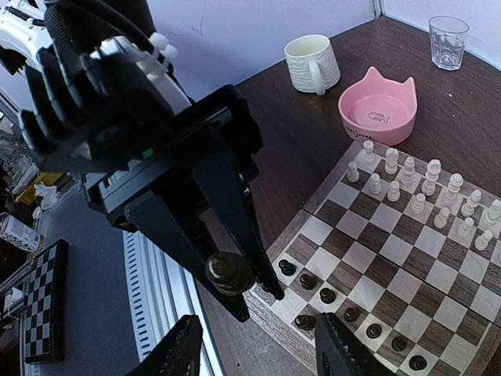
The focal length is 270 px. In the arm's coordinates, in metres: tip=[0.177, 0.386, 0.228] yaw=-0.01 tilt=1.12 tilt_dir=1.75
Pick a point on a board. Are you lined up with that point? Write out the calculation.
Board: pixel (416, 280)
Where the gripper would land if lowered straight down: (328, 348)
Error right in the image ≈ 0.105 m
Error up in the image ≈ 0.052 m
Image right, in the arm's axes = (cos(yaw), sin(yaw)) = (cos(-0.01), sin(-0.01)) = (1.000, -0.010)
Image up, in the arm's axes = (-sin(yaw), cos(yaw)) = (0.010, 1.000)
Move = error right · image right + error up · image up = 0.105 · (1.000, -0.010) + 0.052 · (0.010, 1.000) = (0.106, 0.051) m
New position = tip + move = (0.177, 0.386) + (0.106, 0.051) = (0.283, 0.437) m
Distance to move = √(0.106² + 0.051²) = 0.118 m
Lined up (within 0.02 m)? 0.118 ≥ 0.02, so no
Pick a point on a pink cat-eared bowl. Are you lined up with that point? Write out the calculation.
Pink cat-eared bowl: pixel (378, 107)
Where the gripper would land if lowered straight down: (328, 348)
Error right in the image ≈ 0.146 m
Error up in the image ≈ 0.336 m
Image right, in the arm's axes = (cos(yaw), sin(yaw)) = (cos(-0.01), sin(-0.01)) = (1.000, -0.010)
Image up, in the arm's axes = (-sin(yaw), cos(yaw)) = (0.010, 1.000)
Move = error right · image right + error up · image up = 0.146 · (1.000, -0.010) + 0.336 · (0.010, 1.000) = (0.149, 0.335) m
New position = tip + move = (0.177, 0.386) + (0.149, 0.335) = (0.326, 0.721) m
Distance to move = √(0.149² + 0.335²) = 0.367 m
Lined up (within 0.02 m)? 0.367 ≥ 0.02, so no
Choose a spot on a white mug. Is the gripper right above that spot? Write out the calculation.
White mug: pixel (314, 70)
Where the gripper would land if lowered straight down: (328, 348)
Error right in the image ≈ 0.059 m, after correcting for the viewing angle (in raw pixels, the point is left of the landing spot)
Error up in the image ≈ 0.405 m
Image right, in the arm's axes = (cos(yaw), sin(yaw)) = (cos(-0.01), sin(-0.01)) = (1.000, -0.010)
Image up, in the arm's axes = (-sin(yaw), cos(yaw)) = (0.010, 1.000)
Move = error right · image right + error up · image up = 0.059 · (1.000, -0.010) + 0.405 · (0.010, 1.000) = (0.063, 0.404) m
New position = tip + move = (0.177, 0.386) + (0.063, 0.404) = (0.240, 0.790) m
Distance to move = √(0.063² + 0.404²) = 0.409 m
Lined up (within 0.02 m)? 0.409 ≥ 0.02, so no
